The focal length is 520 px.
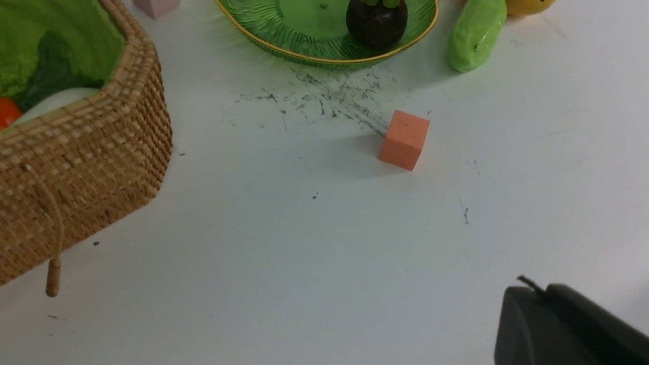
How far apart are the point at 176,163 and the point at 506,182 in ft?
1.02

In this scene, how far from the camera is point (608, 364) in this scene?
0.08m

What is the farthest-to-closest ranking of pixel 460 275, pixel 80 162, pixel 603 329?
1. pixel 460 275
2. pixel 80 162
3. pixel 603 329

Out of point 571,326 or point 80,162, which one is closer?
point 571,326

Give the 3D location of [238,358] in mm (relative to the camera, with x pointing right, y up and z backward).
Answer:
(-62, -127, -376)

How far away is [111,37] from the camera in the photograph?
0.39m

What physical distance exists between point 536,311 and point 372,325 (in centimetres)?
32.0

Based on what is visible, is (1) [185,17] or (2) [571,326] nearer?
(2) [571,326]

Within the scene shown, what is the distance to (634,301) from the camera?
432 millimetres

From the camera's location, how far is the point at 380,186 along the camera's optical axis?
0.48 metres

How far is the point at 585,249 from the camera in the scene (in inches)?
18.14

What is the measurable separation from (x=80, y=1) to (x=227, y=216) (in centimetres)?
19.5

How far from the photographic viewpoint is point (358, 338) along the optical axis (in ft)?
1.30

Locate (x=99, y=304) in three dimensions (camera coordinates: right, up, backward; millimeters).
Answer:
(-164, -89, -382)

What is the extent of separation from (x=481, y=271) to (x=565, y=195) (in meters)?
0.12

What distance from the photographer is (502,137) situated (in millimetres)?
533

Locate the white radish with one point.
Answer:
[56,100]

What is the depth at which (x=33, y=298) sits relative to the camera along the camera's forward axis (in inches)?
14.85
